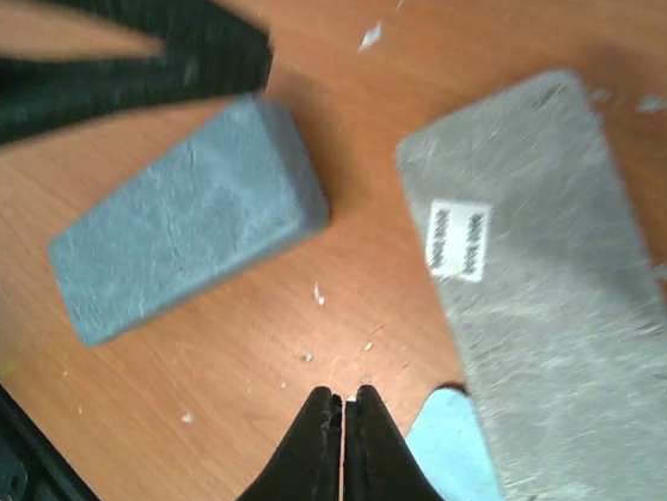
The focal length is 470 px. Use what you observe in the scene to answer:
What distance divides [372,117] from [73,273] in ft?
0.589

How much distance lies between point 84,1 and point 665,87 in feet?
0.589

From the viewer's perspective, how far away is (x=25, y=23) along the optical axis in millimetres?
322

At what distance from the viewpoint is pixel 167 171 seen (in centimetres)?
22.0

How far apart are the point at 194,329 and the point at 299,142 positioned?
122 mm

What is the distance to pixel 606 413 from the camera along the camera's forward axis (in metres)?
0.142

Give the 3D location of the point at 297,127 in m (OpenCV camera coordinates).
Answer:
(-0.018, -0.060, 0.228)

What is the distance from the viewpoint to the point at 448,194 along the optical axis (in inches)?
6.35

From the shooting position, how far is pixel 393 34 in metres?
0.204

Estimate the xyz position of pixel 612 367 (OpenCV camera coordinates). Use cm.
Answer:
(8.5, 3.6, 14.1)

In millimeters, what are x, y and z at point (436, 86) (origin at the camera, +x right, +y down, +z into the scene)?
(44, -69, 197)

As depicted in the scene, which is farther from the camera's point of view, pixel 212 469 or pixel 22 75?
pixel 212 469

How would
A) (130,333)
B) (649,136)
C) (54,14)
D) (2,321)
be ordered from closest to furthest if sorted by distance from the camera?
(649,136) < (130,333) < (54,14) < (2,321)

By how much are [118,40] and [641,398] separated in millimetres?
314

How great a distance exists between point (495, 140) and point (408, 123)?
57mm

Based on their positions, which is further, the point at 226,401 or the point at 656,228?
the point at 226,401

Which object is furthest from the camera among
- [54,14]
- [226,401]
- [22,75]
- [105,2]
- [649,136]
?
[54,14]

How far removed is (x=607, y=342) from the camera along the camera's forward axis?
0.463 feet

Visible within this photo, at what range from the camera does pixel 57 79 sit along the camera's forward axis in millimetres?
96

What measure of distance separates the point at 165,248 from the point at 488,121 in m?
0.154

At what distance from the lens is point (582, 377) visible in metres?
0.145

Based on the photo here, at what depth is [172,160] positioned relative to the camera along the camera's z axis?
0.218 metres

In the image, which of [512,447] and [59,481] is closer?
[512,447]
